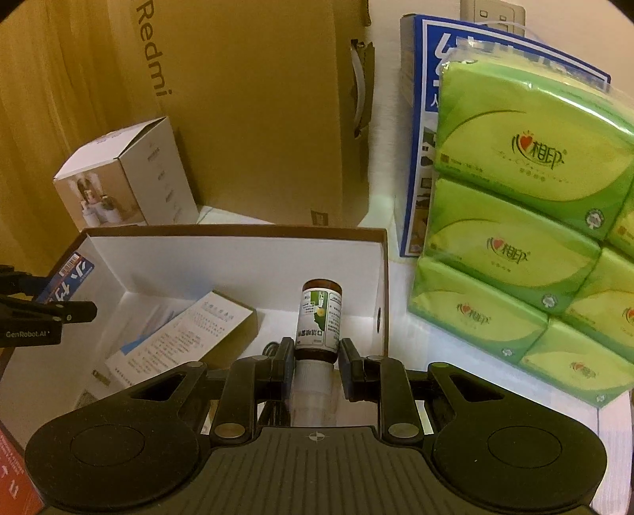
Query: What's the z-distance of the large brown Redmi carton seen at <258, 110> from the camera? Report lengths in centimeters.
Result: 29.2 centimeters
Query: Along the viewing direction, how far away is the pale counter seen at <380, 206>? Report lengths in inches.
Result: 17.0 inches
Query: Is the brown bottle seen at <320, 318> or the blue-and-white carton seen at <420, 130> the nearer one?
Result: the brown bottle
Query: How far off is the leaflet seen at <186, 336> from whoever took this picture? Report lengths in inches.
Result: 9.4 inches
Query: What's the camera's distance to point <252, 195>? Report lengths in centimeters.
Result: 39.8 centimeters
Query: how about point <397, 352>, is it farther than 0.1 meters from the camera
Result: yes
